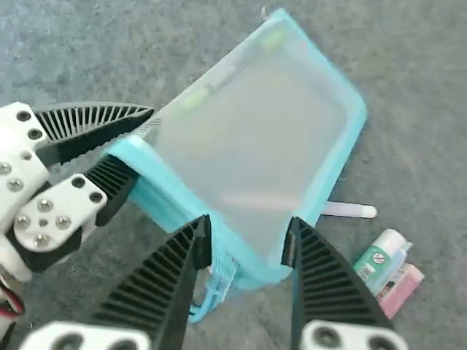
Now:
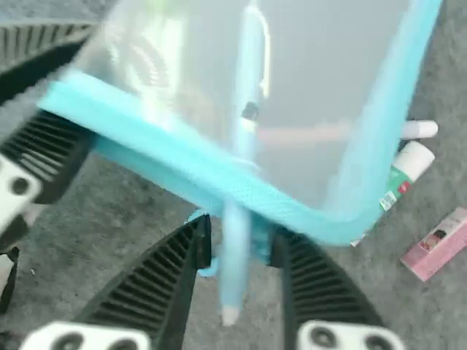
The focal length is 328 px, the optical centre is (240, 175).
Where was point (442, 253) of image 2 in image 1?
[394, 300]
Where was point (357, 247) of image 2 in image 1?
hidden
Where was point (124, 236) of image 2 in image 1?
hidden
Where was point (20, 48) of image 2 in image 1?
[96, 124]
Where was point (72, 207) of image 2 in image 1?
[81, 263]
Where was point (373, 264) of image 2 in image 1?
hidden
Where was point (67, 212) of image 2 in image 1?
[75, 267]
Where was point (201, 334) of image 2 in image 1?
out of view
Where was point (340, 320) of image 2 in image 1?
on the gripper
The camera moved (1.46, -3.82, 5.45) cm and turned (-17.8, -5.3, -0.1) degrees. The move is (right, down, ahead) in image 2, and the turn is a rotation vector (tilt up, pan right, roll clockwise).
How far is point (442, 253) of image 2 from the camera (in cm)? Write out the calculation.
In image 1: (394, 300)
Lens distortion: small
Corrected for the turn = (394, 300) rotated by (17.8, 5.3, 0.1) degrees = (421, 196)
Disparity in y = 196 − 253 = -57 px
Pixels from centre = 196 − 175 = 21 px
Depth = (focal length × move down − pixels from centre × move ahead) / disparity = (328 × (-3.82) − 21 × 5.45) / (-57) = (-1252.96 − 114.45) / (-57) = -1367.41 / (-57) = 24.0 cm
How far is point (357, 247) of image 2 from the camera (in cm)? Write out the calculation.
In image 1: hidden, so can't triangulate
Estimated depth ≈ 25.0 cm
